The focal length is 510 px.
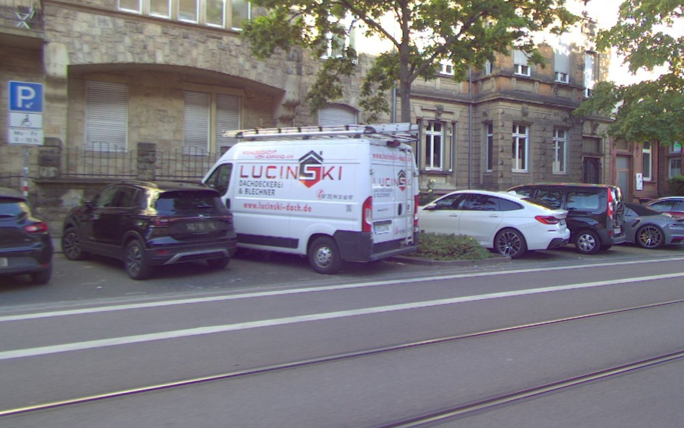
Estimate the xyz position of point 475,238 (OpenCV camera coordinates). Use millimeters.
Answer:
(3229, 578, 12074)

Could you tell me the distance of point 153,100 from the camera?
1592 cm

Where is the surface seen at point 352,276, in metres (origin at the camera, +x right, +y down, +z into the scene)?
(0.20, 1.04, 8.98)

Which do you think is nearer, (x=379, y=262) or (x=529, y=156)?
(x=379, y=262)

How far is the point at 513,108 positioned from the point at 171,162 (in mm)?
13205

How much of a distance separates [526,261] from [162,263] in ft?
24.4

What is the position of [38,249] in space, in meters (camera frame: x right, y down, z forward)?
(-4.50, 0.50, 8.07)

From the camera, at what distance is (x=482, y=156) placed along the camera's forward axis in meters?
21.1

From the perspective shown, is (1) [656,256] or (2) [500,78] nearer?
(1) [656,256]

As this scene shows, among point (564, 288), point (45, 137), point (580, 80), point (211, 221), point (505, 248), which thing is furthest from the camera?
point (580, 80)

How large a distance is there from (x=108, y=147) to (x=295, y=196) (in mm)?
8675

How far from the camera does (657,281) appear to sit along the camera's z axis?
8339 mm

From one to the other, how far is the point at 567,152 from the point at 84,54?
1867 cm

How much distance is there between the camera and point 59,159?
47.9 feet

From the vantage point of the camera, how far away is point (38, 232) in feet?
26.5

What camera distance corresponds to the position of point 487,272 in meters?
9.32

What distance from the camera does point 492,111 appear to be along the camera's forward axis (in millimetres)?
20138

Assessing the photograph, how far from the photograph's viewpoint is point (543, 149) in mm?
21138

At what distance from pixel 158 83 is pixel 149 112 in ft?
3.05

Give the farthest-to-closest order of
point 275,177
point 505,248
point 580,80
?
1. point 580,80
2. point 505,248
3. point 275,177

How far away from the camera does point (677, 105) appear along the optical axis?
15.2 m

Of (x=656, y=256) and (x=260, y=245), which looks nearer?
(x=260, y=245)

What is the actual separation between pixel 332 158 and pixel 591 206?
7577 mm
